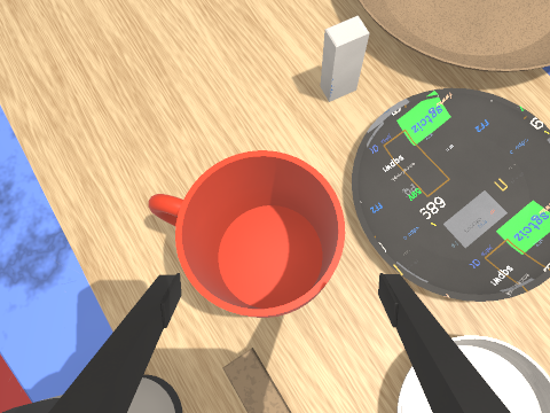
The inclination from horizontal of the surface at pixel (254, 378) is 0 degrees.
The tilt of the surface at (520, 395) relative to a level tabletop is 0 degrees.
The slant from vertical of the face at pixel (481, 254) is 88 degrees.
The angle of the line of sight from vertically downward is 17 degrees.
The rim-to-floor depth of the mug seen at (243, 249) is 75 mm.
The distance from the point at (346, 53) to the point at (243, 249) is 145 mm.
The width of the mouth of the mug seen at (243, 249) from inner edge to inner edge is 79 mm.
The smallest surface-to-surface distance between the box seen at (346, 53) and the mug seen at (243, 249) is 83 mm.
